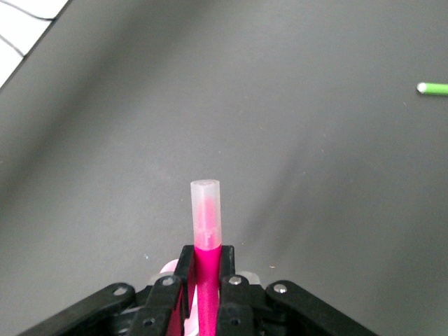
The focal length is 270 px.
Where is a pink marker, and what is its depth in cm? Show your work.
Pixel: (206, 203)
Edges: (195, 258), (220, 257)
Apparent size = √((220 − 195)² + (258 − 257)²) = 25 px
Real size ≈ 1.4 cm
Depth = focal length × real size ÷ apparent size = 270 × 1.4 ÷ 25 = 15.1 cm
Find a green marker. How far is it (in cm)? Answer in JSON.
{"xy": [423, 87], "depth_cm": 47.6}
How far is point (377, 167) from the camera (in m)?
0.471
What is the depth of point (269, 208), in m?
0.460
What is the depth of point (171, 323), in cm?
9.0
